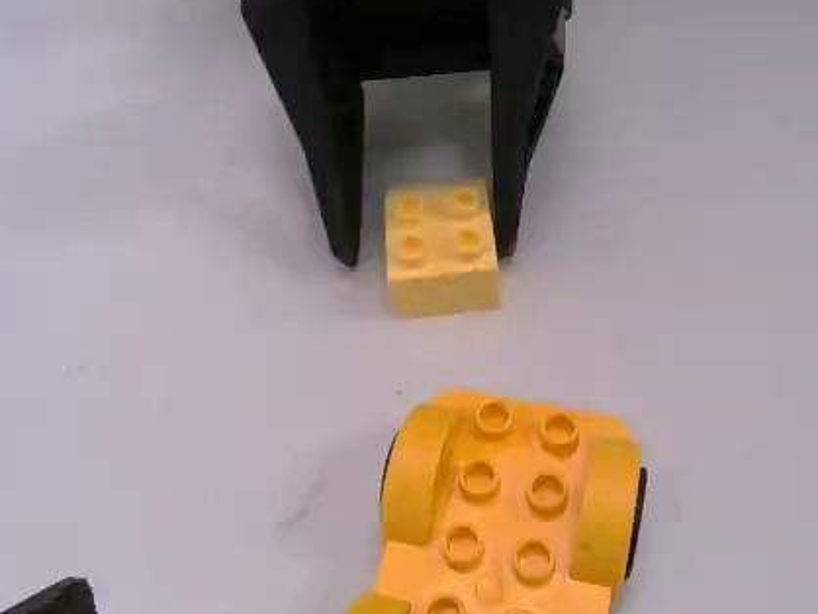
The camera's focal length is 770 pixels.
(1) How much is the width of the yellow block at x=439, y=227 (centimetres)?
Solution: 3.1 centimetres.
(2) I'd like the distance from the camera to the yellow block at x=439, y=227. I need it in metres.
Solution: 0.228 metres.
